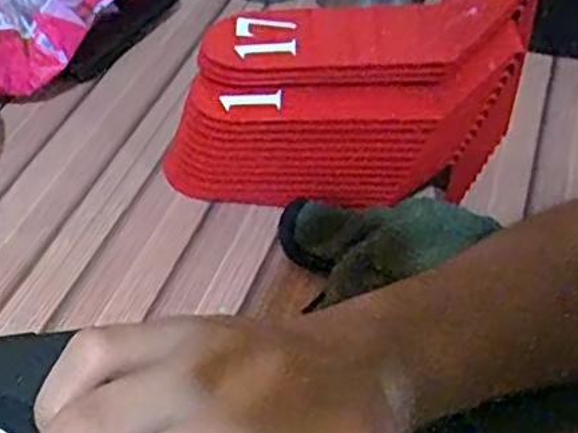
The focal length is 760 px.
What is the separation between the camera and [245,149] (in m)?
0.41

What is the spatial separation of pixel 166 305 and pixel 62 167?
0.12m

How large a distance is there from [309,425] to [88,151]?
0.979 feet

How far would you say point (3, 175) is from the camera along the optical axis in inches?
17.12

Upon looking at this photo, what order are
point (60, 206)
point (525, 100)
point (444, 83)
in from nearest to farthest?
point (444, 83), point (60, 206), point (525, 100)

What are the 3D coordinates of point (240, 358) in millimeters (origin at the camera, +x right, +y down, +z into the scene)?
(-14, 40, 212)

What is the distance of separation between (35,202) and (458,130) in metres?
0.23

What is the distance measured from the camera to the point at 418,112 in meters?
0.39

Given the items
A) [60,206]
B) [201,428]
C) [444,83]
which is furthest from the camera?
[60,206]

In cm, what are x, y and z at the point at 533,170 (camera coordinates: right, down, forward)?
(15.4, -2.9, 49.6)

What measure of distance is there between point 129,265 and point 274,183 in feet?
0.30

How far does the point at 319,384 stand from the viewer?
0.687 ft

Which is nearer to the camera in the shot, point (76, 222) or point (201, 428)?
point (201, 428)

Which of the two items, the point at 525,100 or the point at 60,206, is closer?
the point at 60,206

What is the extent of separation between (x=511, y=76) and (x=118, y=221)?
215 millimetres

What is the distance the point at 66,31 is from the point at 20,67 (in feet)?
0.12

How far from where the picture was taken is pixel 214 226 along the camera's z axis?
0.43 meters

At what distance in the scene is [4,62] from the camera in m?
0.45

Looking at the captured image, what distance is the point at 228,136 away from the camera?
1.353 feet

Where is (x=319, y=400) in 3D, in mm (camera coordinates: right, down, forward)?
(8, 50, 206)

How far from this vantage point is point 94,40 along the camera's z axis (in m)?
0.52

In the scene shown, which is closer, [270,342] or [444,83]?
[270,342]

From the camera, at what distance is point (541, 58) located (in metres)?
0.54
